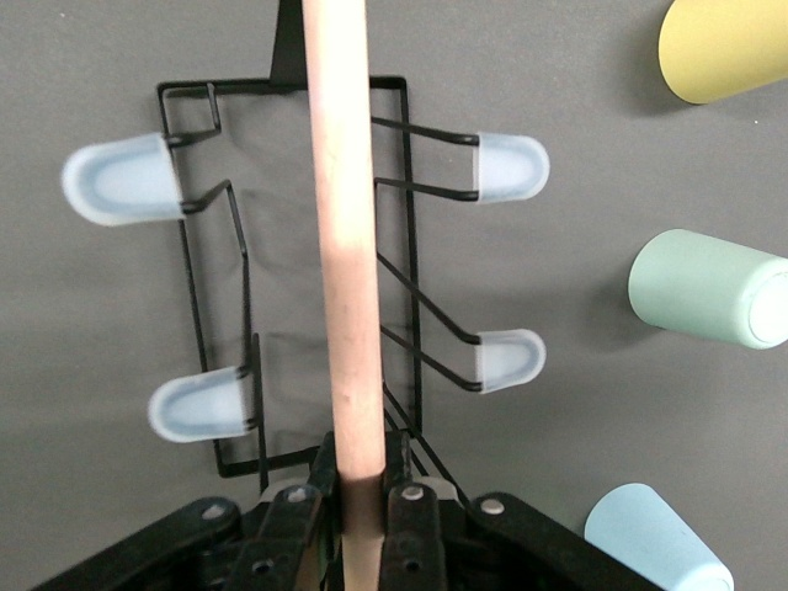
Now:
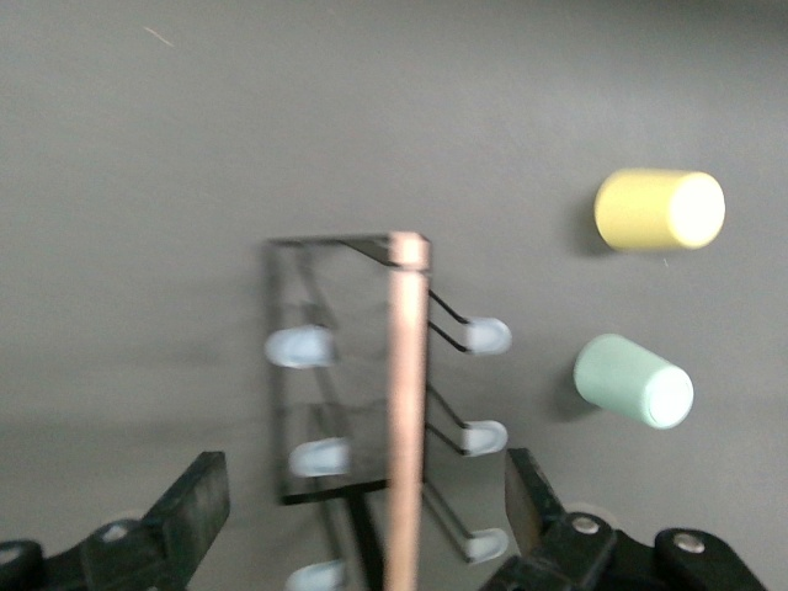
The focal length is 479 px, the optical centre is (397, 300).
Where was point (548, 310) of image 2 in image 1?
[591, 194]
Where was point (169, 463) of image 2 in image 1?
[58, 424]
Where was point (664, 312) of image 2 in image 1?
[753, 195]
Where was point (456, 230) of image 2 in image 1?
[452, 72]
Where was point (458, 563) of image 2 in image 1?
hidden
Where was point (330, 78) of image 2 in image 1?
out of view
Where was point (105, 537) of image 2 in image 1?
on the gripper
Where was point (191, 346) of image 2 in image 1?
[66, 255]
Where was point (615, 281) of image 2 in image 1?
[685, 150]
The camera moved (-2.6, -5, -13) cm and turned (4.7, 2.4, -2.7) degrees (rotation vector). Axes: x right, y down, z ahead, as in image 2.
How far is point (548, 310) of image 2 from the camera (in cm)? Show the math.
In image 1: (591, 194)
Lens distortion: small
Corrected for the turn = (591, 194) rotated by (-4.7, -2.4, 2.7) degrees = (569, 244)
Disparity in y = 244 − 310 = -66 px
Pixels from centre = 244 − 300 = -56 px
Depth = (focal length × move down − pixels from centre × move ahead) ÷ disparity = (479 × (-5) − (-56) × (-13)) ÷ (-66) = (-2395 − 728) ÷ (-66) = -3123 ÷ (-66) = 47.3 cm
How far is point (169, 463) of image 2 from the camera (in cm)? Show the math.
In image 1: (58, 424)
Lens distortion: small
Corrected for the turn = (58, 424) rotated by (-4.7, -2.4, 2.7) degrees = (11, 454)
Disparity in x = 11 − 169 = -158 px
Pixels from centre = 11 − 397 = -386 px
Depth = (focal length × move right − pixels from centre × move ahead) ÷ disparity = (479 × (-2.6) − (-386) × (-13)) ÷ (-158) = (-1245.4 − 5018) ÷ (-158) = -6263.4 ÷ (-158) = 39.6 cm
